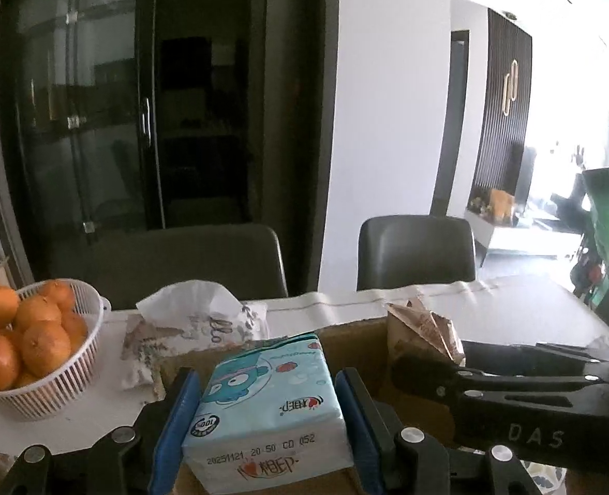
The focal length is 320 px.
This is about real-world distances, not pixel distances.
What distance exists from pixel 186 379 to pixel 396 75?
1.488 metres

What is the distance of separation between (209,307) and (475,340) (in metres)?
0.457

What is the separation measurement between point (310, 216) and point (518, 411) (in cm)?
143.8

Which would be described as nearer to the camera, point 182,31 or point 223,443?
point 223,443

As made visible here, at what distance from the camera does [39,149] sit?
39.94 inches

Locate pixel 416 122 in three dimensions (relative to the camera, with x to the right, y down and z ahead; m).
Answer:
(0.537, -0.602, 1.371)

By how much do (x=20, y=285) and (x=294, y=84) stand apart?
65.60 inches

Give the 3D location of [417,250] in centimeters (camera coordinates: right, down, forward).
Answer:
(26.3, 0.0, 70.8)

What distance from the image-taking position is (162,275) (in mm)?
508

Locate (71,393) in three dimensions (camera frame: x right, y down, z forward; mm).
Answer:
(-295, 178, 293)

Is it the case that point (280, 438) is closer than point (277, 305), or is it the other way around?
point (280, 438)

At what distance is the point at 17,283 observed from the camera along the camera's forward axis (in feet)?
3.586

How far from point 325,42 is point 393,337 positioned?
1313 mm

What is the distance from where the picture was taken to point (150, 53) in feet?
3.307

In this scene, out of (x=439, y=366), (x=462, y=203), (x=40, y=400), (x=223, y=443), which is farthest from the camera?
(x=462, y=203)

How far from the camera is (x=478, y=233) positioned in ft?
8.153

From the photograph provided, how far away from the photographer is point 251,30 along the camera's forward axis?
1.204 metres

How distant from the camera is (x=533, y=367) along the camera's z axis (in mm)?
143

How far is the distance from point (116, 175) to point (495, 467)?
1.478m

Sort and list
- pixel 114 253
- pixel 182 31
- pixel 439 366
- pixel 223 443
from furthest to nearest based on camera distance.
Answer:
pixel 182 31, pixel 114 253, pixel 439 366, pixel 223 443

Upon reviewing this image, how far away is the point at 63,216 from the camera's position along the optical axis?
1180mm

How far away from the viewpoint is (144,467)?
55 millimetres

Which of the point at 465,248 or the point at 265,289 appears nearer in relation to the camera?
the point at 265,289
